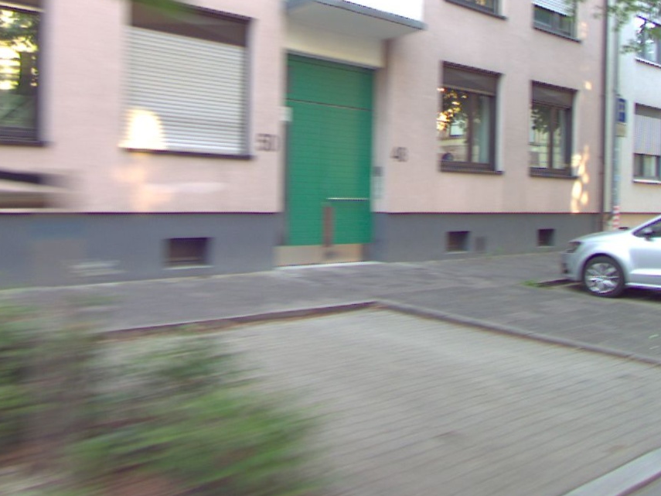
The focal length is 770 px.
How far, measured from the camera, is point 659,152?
2194 cm

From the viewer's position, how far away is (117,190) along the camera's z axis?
9.31 metres

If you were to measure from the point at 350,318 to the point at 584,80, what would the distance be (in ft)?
38.6

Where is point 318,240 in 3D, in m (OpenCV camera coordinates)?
(-0.22, -0.12, 12.42)

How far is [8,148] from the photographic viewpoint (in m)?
8.21

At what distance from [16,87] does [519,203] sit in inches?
417

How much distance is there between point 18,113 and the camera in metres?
9.14

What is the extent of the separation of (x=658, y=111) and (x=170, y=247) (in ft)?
52.2

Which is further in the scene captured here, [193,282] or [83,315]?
[193,282]

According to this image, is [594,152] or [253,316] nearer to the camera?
[253,316]

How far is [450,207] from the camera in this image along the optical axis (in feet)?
47.6

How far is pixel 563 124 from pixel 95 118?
12662 millimetres

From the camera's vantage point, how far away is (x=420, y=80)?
535 inches

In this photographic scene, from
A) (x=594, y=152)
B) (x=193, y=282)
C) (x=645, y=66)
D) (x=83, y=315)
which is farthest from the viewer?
(x=645, y=66)

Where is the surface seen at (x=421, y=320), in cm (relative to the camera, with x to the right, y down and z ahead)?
(97, 76, 867)

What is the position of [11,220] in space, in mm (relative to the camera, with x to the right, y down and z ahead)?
(-3631, -287, 8380)

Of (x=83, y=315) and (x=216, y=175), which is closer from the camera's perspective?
(x=83, y=315)

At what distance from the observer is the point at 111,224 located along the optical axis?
9319 millimetres

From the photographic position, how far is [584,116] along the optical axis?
18057mm

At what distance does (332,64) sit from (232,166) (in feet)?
9.41

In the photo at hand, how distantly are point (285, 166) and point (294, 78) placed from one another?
4.41 ft

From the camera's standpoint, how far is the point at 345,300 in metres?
9.19

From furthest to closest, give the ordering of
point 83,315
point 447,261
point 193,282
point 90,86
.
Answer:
point 447,261 > point 193,282 > point 90,86 > point 83,315
